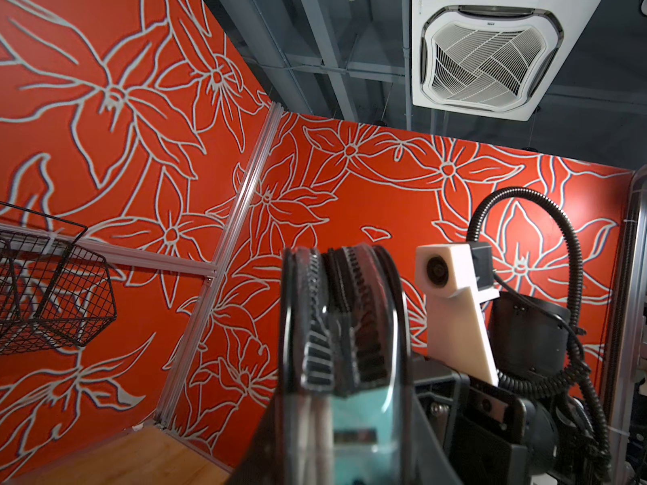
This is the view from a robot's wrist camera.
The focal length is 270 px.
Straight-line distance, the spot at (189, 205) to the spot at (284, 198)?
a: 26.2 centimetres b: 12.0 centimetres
a
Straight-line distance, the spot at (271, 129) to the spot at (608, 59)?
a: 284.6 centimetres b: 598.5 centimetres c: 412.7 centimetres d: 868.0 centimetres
a
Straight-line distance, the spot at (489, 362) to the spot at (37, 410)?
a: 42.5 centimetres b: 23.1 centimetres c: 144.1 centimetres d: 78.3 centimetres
d
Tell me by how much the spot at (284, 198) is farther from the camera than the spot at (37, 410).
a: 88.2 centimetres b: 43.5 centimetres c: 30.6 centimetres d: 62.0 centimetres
c
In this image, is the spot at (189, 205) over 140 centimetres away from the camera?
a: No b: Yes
a
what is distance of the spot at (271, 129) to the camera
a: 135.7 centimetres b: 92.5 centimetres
b
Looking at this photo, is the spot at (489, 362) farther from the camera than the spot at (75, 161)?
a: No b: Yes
a
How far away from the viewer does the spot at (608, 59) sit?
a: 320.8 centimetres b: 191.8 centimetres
b
